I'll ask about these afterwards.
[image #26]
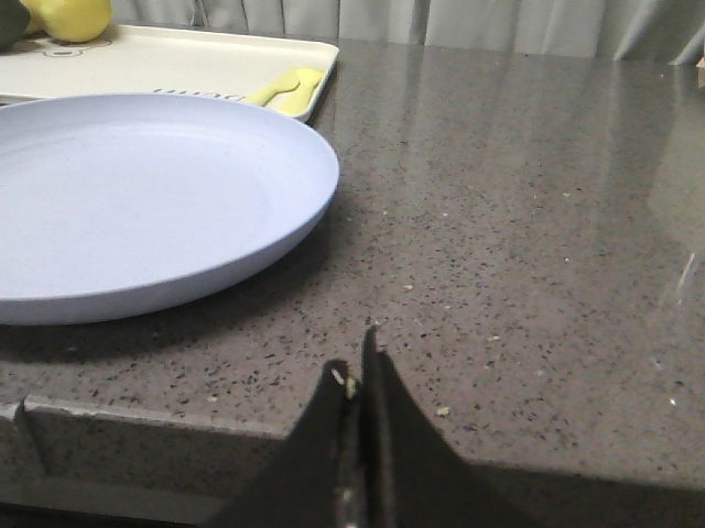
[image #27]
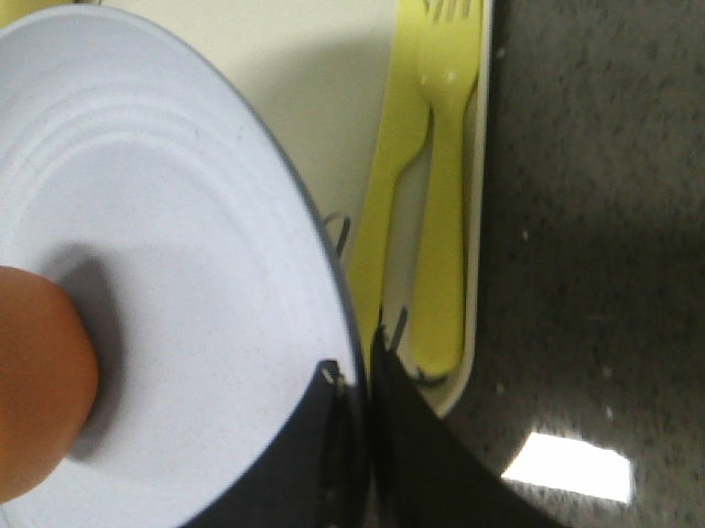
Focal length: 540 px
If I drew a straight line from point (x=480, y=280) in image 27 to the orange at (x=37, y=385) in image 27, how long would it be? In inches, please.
~6 inches
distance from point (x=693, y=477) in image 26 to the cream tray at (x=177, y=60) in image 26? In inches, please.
I'd say 21 inches.
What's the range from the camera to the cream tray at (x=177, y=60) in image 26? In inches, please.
I'd say 22 inches.
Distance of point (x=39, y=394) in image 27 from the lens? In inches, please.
Roughly 6 inches.
